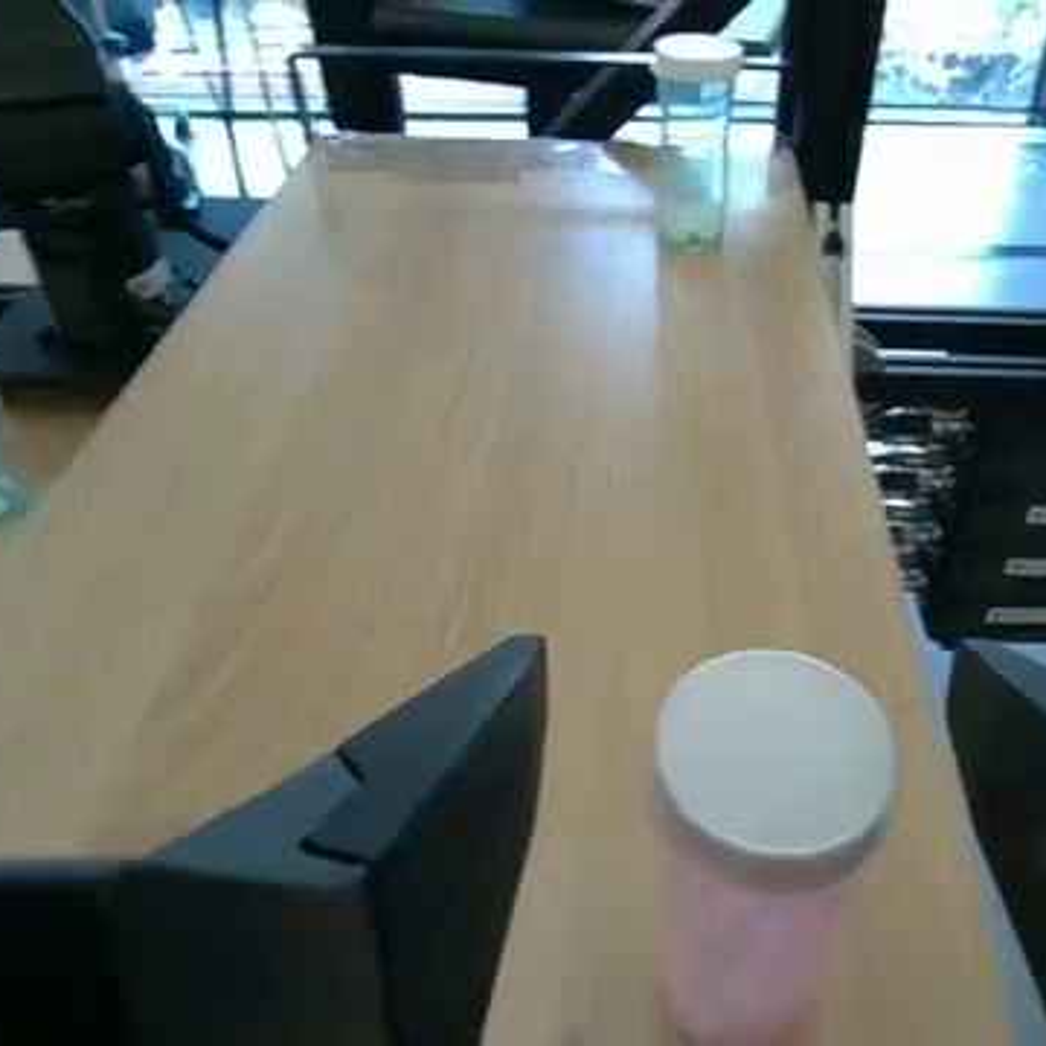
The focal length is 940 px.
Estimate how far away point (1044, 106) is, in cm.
310.5
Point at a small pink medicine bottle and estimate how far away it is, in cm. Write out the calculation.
Pixel: (774, 756)
Edge pixels: (672, 848), (873, 848)
Span in the image = 873 - 672 = 201 px
True span ≈ 2.1 cm
Distance from the camera = focal length · true span / span in the image = 940 · 2.1 / 201 = 9.8 cm
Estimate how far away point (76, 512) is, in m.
0.215
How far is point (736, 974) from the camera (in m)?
0.116
